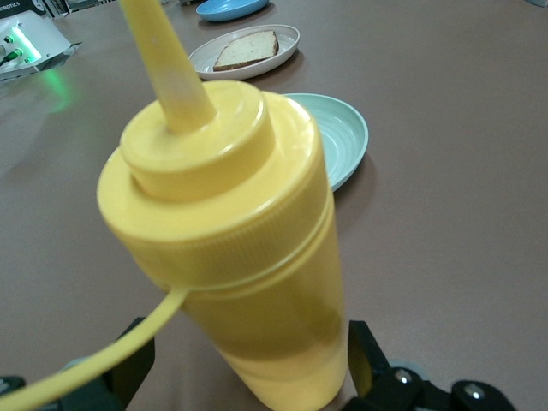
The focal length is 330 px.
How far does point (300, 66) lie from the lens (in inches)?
20.48

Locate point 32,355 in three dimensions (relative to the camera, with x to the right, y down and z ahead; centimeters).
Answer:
(-18.5, 11.3, 24.9)

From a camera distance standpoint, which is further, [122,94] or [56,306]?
[122,94]

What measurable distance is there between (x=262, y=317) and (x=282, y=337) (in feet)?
0.06

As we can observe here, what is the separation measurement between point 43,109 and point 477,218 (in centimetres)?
74.0

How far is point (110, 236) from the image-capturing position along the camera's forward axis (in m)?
0.33

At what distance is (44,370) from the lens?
23.9 cm

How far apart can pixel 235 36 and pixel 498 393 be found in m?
0.68

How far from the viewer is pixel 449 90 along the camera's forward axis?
387 millimetres

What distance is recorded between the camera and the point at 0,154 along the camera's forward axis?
52.5 cm

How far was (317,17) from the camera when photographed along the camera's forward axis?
67.6 centimetres

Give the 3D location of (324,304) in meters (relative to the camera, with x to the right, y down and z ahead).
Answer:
(0.016, 0.033, 0.111)

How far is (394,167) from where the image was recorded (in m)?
0.31

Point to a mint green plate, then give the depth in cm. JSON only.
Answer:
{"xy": [343, 136], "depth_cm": 34.6}

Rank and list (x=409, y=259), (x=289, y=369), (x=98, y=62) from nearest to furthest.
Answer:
(x=289, y=369) → (x=409, y=259) → (x=98, y=62)

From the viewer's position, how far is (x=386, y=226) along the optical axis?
26.6 centimetres

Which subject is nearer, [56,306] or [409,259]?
[409,259]

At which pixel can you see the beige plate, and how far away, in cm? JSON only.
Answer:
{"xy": [291, 38], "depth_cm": 57.2}

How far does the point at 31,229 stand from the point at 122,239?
0.37 m

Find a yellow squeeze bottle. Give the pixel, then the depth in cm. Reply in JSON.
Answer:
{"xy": [241, 239], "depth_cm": 7.1}
